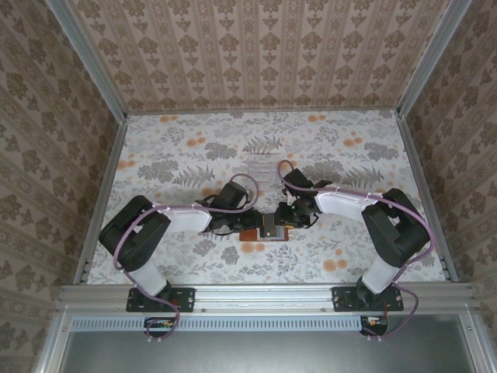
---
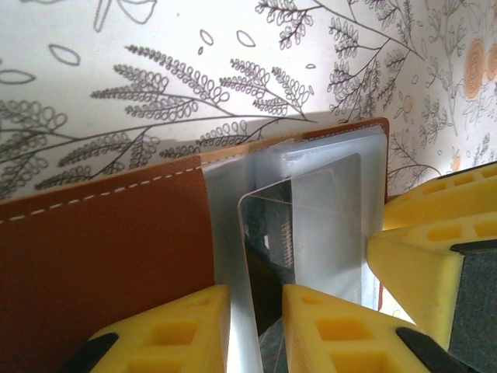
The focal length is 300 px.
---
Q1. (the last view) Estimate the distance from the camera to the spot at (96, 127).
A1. 6.8 centimeters

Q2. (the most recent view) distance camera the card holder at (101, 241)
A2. 6.4 centimeters

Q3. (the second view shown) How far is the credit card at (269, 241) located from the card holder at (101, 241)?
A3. 4.5 centimeters

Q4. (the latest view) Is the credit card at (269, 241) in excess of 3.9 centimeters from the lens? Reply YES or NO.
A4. YES

